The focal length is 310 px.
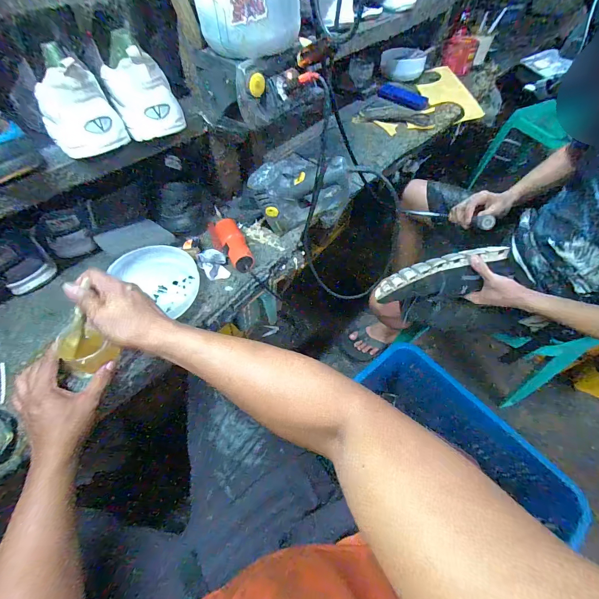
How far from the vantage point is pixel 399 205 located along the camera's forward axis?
3.108ft

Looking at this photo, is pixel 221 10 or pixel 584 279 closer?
pixel 221 10

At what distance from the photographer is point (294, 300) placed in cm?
107.6

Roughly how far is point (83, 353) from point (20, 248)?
0.240m

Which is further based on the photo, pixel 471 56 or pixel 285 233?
pixel 471 56

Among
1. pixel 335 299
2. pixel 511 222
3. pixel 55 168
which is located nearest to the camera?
pixel 55 168

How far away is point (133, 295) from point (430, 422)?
77.4 centimetres

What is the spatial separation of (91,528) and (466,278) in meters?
0.711

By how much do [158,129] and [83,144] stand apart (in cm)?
10.4

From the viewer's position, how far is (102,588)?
0.323 m

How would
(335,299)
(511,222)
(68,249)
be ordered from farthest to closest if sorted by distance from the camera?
(335,299), (511,222), (68,249)

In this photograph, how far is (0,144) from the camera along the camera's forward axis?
1.291ft

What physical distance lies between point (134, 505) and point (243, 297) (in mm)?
340

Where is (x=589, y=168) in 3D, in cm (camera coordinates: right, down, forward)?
(55.4, -25.0, 58.3)

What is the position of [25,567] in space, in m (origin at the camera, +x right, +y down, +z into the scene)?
(-0.259, 0.253, 0.288)

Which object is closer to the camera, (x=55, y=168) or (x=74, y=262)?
(x=55, y=168)

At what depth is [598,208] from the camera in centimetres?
56.9

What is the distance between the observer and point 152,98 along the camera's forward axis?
43.7cm

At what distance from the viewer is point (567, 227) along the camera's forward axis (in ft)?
2.050

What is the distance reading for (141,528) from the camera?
1.237 feet

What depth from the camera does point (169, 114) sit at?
18.25 inches

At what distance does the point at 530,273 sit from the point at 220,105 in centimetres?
73.3

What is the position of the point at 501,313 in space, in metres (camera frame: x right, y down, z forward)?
(0.458, 0.032, 0.694)
